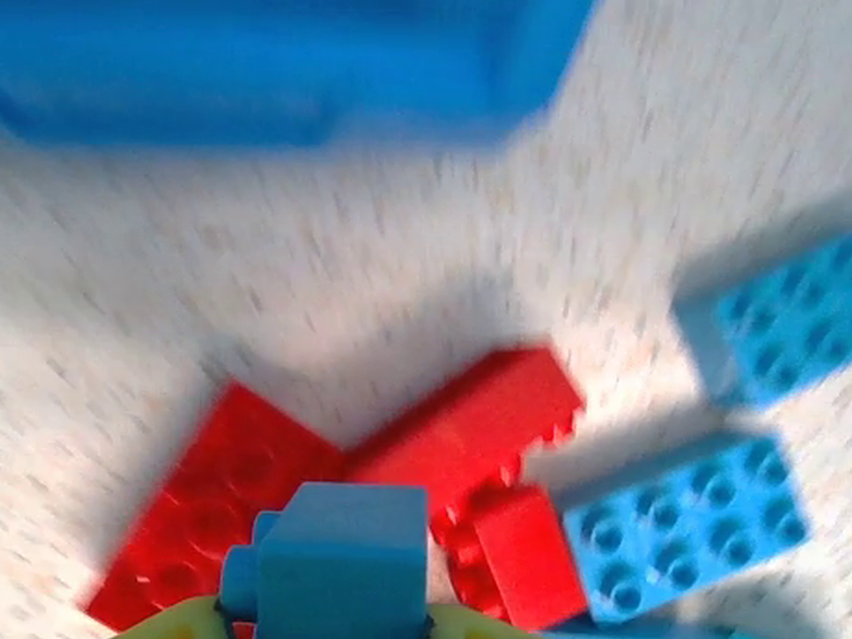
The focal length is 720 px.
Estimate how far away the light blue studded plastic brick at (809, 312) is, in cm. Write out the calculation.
Actual span ~ 3.2 cm
Endpoints: (788, 259), (832, 371)
Span in pixels = sqrt((832 - 788)**2 + (371 - 259)**2) = 120 px
Distance = focal length * actual span / span in pixels = 720 * 3.2 / 120 = 19.2 cm
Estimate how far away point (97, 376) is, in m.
0.186
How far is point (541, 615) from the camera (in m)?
0.168
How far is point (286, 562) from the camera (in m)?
0.080
